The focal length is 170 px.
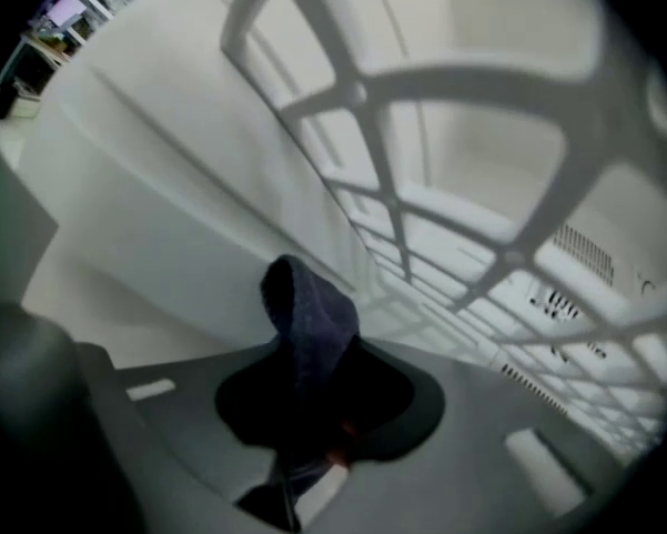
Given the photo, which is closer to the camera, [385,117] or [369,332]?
[385,117]

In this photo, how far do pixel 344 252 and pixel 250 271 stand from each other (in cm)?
5.6

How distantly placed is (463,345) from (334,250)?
12.6 cm

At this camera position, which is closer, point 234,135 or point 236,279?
point 234,135

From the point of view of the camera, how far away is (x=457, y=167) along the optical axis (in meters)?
0.132

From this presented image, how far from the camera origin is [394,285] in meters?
0.150

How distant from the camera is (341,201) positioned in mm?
75

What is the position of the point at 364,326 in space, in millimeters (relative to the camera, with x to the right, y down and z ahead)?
(28, 54, 144)

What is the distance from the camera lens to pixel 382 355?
8.1cm

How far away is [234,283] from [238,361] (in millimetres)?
38

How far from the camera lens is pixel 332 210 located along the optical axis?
77mm

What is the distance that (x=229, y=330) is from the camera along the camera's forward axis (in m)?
0.072

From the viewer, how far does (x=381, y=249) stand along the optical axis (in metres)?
0.105

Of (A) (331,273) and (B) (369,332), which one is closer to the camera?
(A) (331,273)

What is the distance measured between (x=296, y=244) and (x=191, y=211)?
0.044 meters

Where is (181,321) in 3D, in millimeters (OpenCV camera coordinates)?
(-62, 23, 53)

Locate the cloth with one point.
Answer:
(307, 308)

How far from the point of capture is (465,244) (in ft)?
0.390
